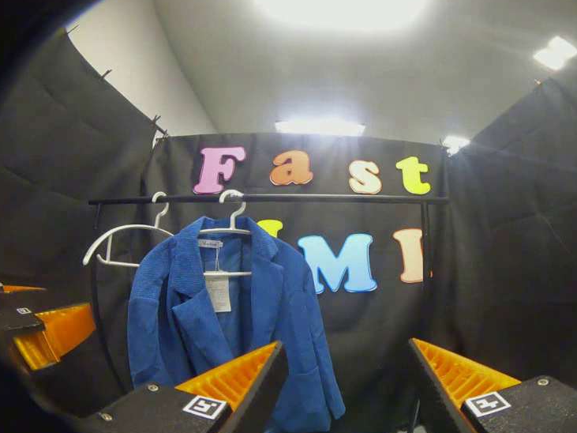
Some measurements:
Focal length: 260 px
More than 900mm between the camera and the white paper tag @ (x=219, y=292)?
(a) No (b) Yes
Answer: a
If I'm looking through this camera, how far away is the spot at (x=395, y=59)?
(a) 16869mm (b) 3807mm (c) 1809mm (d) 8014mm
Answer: c
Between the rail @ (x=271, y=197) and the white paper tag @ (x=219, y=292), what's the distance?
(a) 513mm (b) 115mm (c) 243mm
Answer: c
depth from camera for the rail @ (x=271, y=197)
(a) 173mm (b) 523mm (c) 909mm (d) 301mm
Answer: b
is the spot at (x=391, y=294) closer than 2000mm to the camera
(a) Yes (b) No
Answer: a
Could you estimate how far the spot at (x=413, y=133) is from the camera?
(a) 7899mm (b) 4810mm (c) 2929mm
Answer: c
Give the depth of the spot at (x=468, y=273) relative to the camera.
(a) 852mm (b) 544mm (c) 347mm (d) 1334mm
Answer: a
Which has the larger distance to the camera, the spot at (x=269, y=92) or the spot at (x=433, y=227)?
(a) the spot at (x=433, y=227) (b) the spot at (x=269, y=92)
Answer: b
